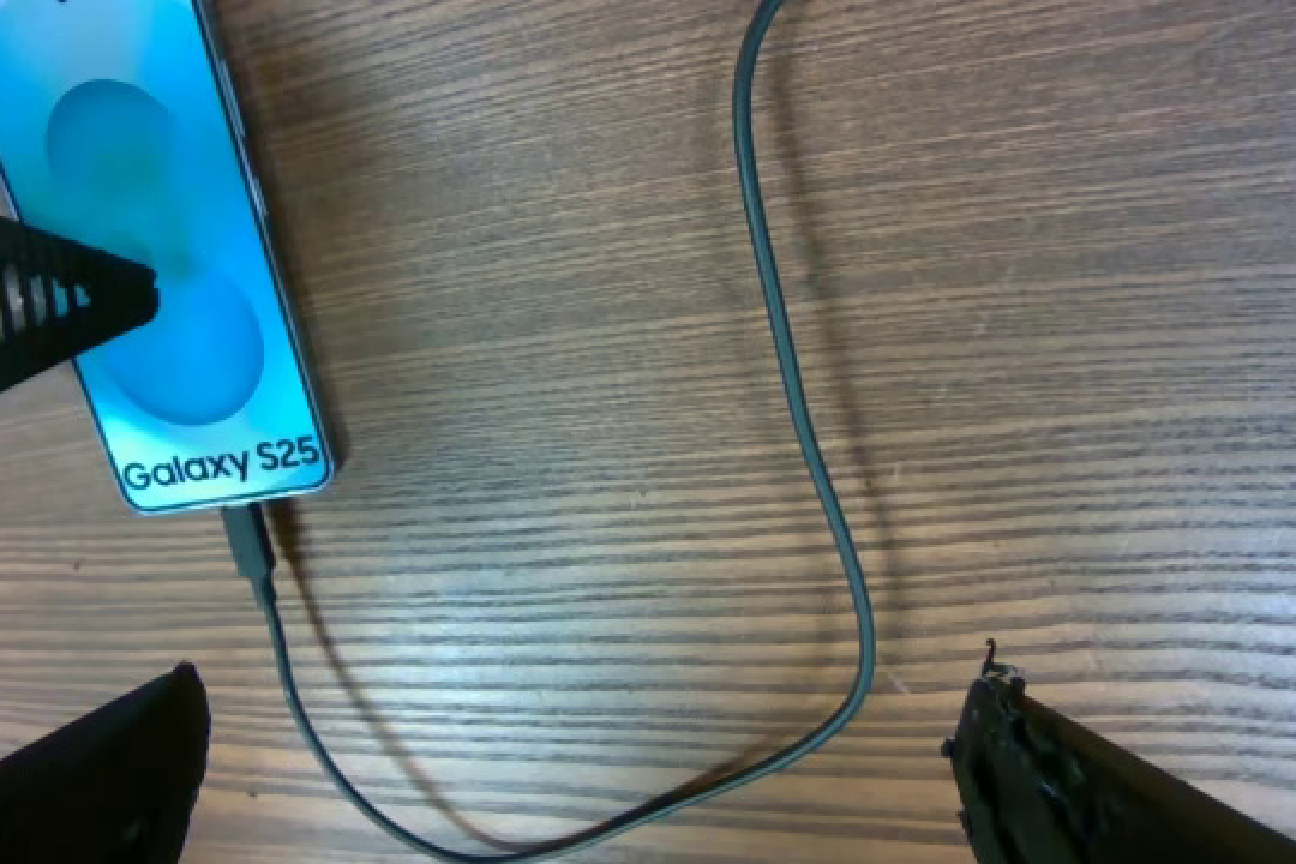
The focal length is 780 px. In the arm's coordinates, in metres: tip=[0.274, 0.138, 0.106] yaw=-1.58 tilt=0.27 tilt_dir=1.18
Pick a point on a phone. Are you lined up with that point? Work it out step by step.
Phone: at (92, 73)
Spot straight below the gripper: (699, 423)
Offset right in the picture: about -0.159 m
Offset up in the picture: about 0.087 m
Picture right, in the arm's axes = (cos(yaw), sin(yaw)) = (cos(-1.58), sin(-1.58)) = (-0.009, -1.000)
Picture up, in the arm's axes = (-sin(yaw), cos(yaw)) = (1.000, -0.009)
Move = offset right * picture right + offset up * picture up = -0.159 * (-0.009, -1.000) + 0.087 * (1.000, -0.009) = (0.088, 0.158) m
Target = tip + move = (0.274, 0.138) + (0.088, 0.158) = (0.362, 0.296) m
Length of the move = sqrt(0.088^2 + 0.158^2) = 0.181 m
Lined up (within 0.02 m)? 0.181 >= 0.02, so no
